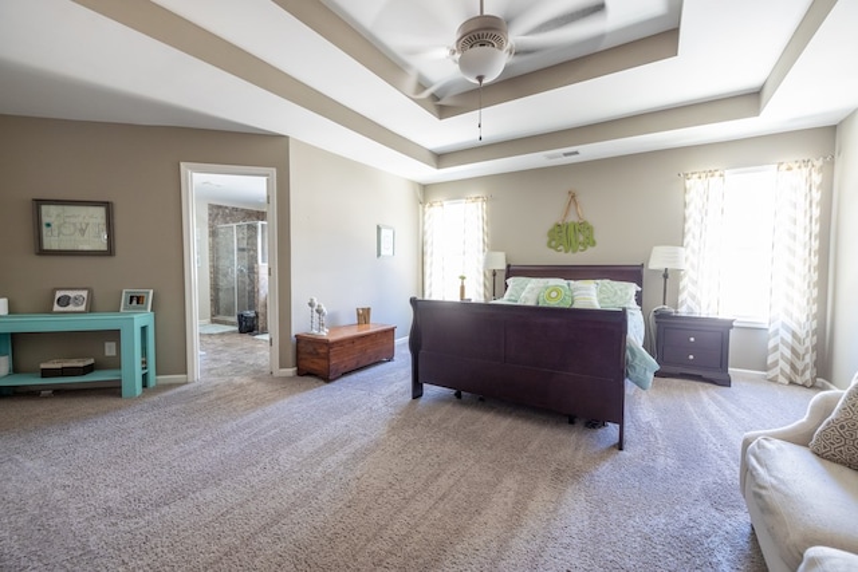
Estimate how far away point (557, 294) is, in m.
3.897
